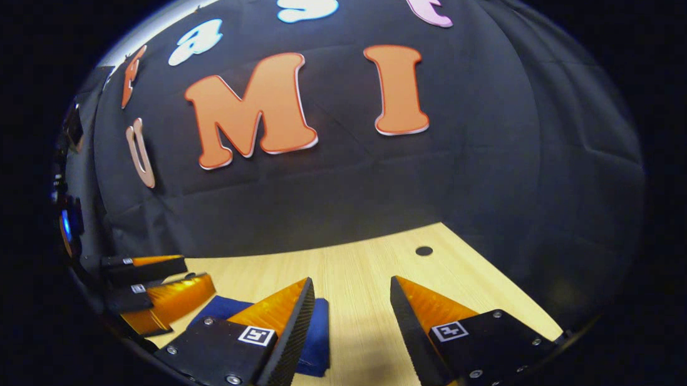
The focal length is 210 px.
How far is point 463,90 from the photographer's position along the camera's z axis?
0.44 m

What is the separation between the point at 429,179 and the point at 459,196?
0.496ft

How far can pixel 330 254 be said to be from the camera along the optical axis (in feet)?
1.92

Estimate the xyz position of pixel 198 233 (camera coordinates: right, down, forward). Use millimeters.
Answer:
(-513, 158, 561)

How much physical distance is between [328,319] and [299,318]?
32.2 centimetres

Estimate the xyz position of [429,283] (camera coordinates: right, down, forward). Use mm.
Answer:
(197, 236, 389)

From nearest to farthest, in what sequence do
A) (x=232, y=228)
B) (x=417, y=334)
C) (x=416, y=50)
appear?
(x=417, y=334) < (x=416, y=50) < (x=232, y=228)

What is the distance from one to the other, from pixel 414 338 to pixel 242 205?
572mm

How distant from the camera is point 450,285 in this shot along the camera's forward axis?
36.3 cm

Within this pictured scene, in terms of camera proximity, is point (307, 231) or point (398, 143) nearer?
point (398, 143)

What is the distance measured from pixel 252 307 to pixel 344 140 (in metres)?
0.46

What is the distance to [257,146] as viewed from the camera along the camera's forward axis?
0.47m

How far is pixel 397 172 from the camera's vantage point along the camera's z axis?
0.54 meters

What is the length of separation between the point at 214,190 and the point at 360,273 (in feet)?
1.60

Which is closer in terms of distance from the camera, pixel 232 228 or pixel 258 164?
pixel 258 164

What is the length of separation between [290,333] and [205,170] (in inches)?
22.36

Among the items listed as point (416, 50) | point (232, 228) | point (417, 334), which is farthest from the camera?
point (232, 228)

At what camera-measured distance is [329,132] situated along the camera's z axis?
0.47 metres

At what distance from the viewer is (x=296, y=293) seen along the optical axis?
120 millimetres

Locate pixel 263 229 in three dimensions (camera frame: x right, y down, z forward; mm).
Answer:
(-248, 127, 579)

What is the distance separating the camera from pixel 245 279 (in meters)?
0.49

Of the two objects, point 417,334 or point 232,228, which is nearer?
point 417,334

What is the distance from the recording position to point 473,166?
21.62 inches
